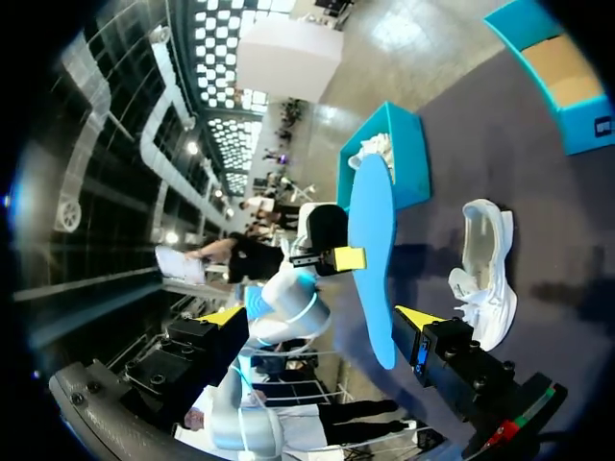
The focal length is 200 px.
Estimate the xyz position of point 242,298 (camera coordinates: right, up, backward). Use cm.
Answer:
(-133.3, -105.8, -315.4)

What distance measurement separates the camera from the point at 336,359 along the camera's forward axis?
2.474 metres

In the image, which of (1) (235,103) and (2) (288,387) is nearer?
(2) (288,387)

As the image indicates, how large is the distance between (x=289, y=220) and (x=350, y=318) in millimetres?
4181

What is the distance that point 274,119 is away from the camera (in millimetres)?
6541

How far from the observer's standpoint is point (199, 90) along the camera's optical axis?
15.602 ft

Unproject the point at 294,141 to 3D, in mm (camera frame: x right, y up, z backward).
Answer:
(-987, 3521, -6928)

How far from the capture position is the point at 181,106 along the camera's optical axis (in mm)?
4364

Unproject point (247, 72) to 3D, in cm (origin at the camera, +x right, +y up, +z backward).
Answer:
(-210.8, 469.1, -409.8)

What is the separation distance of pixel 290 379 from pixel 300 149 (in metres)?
6.575

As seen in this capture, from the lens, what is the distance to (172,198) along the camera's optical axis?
17.870 feet

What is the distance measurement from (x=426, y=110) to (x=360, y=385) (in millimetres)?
2476

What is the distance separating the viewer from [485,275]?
0.299m

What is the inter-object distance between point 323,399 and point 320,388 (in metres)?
0.317

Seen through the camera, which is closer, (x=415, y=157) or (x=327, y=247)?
(x=327, y=247)

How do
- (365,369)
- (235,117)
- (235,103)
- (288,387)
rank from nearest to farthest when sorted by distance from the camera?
(365,369) → (288,387) → (235,103) → (235,117)

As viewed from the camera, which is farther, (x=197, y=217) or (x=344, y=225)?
(x=197, y=217)

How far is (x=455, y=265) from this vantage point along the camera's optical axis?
0.403m

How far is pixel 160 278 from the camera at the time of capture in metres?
5.091

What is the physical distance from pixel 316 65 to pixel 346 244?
19.426 ft

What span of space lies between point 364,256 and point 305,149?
6516mm

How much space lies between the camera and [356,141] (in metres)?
0.731

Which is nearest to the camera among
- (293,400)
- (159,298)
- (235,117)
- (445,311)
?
(445,311)
